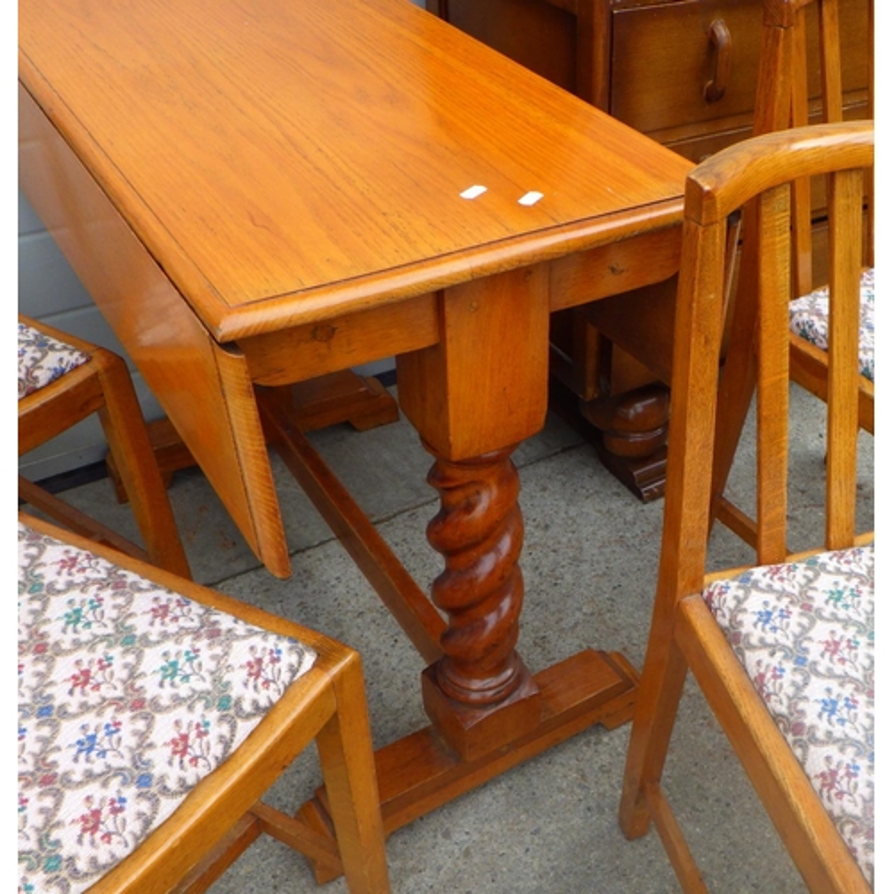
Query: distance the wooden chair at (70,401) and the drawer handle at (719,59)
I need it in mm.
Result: My estimate is 1040 millimeters.
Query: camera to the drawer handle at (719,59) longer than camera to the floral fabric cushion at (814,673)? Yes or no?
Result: yes
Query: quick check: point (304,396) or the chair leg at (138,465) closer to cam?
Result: The chair leg at (138,465), it seems.
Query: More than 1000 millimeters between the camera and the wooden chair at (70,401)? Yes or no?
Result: yes
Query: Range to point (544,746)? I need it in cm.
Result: I'd say 200.5 centimeters.
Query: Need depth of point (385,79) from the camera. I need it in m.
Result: It's about 1.797 meters away.
